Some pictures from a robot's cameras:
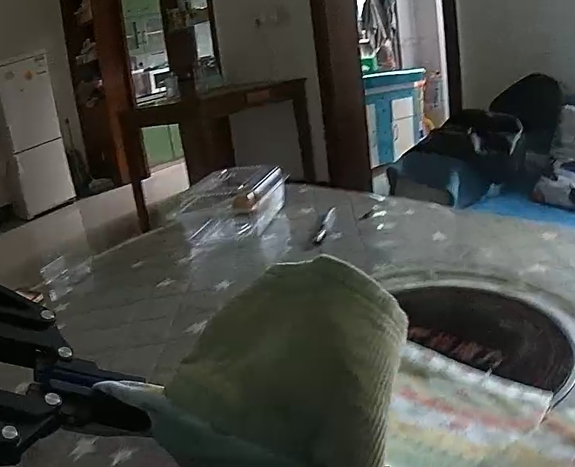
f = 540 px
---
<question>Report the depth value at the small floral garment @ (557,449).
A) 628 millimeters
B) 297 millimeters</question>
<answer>B)</answer>
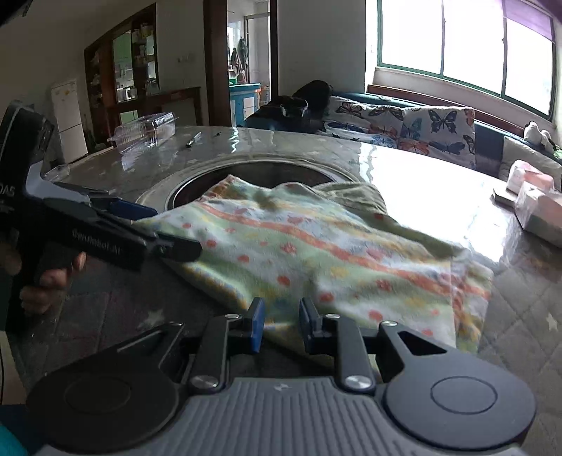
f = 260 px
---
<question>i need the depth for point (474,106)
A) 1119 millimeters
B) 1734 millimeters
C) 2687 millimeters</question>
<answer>B)</answer>
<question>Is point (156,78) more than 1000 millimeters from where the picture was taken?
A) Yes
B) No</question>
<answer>A)</answer>
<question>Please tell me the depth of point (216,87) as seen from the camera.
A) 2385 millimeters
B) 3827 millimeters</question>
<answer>A)</answer>
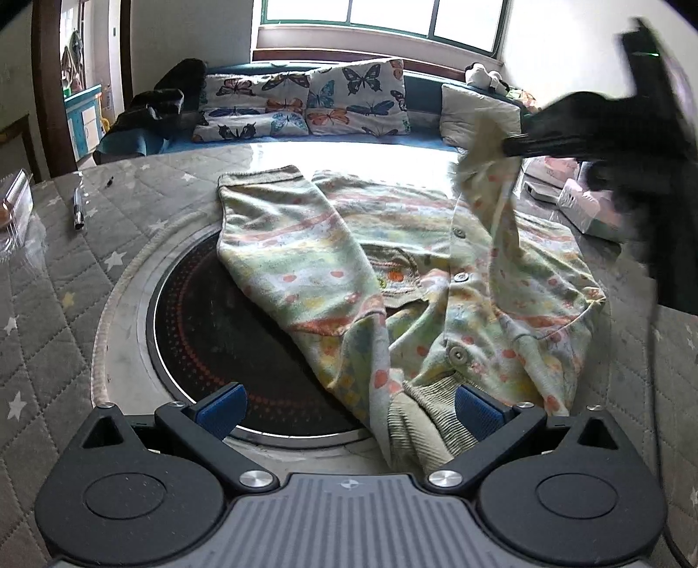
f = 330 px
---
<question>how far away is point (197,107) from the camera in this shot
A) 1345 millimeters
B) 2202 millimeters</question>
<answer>A)</answer>
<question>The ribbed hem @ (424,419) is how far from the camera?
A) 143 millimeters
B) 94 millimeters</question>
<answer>A)</answer>
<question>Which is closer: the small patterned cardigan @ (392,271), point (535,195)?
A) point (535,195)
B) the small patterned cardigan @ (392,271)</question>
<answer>B)</answer>
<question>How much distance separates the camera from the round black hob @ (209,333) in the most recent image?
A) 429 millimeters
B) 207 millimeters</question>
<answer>B)</answer>
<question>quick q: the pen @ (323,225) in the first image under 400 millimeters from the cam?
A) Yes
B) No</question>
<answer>B)</answer>
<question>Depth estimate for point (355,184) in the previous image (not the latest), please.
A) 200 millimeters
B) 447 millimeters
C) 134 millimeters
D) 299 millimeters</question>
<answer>D)</answer>
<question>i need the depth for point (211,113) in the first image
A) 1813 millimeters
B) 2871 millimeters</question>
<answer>B)</answer>
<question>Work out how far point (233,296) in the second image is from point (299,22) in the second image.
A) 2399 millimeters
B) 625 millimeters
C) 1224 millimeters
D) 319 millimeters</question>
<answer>A)</answer>
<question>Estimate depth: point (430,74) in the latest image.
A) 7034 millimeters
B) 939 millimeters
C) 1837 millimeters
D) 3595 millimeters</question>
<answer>C)</answer>
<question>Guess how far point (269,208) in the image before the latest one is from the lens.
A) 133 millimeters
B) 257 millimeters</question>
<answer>B)</answer>
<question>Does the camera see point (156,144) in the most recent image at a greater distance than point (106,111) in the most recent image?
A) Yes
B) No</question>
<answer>B)</answer>
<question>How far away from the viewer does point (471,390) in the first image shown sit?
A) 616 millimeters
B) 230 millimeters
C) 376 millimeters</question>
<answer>C)</answer>
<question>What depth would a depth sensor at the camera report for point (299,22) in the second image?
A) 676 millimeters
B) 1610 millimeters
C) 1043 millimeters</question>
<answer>B)</answer>
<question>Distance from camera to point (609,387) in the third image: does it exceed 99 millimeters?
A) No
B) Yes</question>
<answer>B)</answer>
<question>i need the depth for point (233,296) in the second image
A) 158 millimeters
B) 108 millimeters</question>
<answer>A)</answer>
